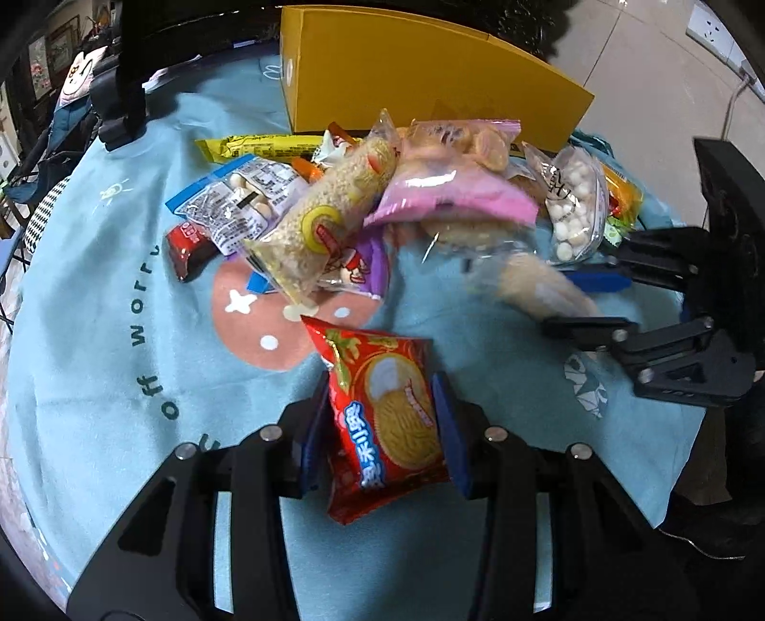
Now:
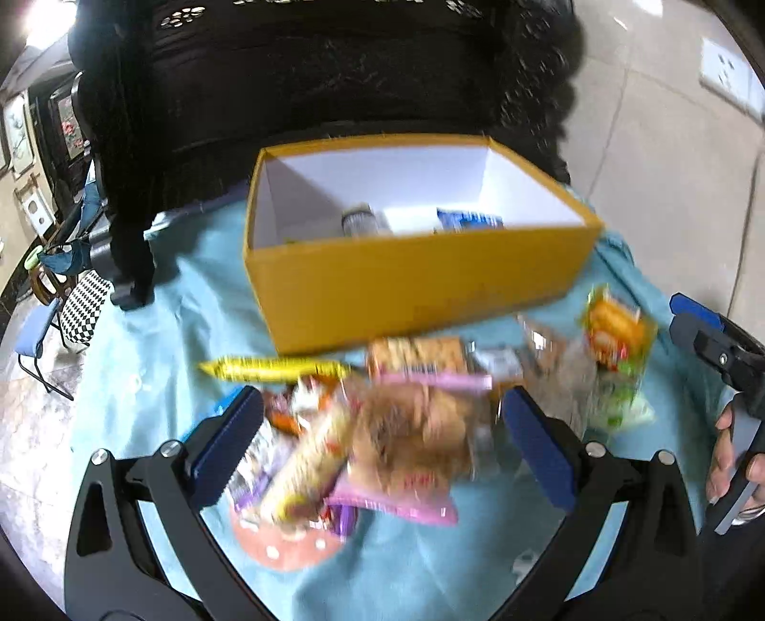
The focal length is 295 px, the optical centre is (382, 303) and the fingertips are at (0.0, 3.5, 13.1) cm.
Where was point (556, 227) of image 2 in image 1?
[558, 73]
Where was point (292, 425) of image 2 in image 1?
[312, 173]
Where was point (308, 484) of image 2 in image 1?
[343, 199]
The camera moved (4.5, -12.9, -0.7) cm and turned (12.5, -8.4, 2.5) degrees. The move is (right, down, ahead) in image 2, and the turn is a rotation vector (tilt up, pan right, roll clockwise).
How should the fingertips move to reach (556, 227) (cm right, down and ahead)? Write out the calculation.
In image 1: (558, 73)
Lens distortion: too large to triangulate
Estimated depth ≈ 20.8 cm
Right of the camera ≈ 14.5 cm
Down from the camera ≈ -6.3 cm
From the fingertips = (right, down, depth) − fingertips = (14.5, -6.3, 20.8) − (0.0, 3.5, 13.1) = (14.5, -9.8, 7.7) cm
If I closed now, would that point be between the fingertips? no
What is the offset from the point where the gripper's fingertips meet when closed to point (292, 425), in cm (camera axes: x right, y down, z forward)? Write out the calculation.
In image 1: (312, 173)
Lens distortion: too large to triangulate
Estimated depth ≈ 18.9 cm
Right of the camera ≈ -6.3 cm
Down from the camera ≈ 8.7 cm
From the fingertips = (right, down, depth) − fingertips = (-6.3, 8.7, 18.9) − (0.0, 3.5, 13.1) = (-6.3, 5.2, 5.8) cm
If I closed now, would that point be between the fingertips? no
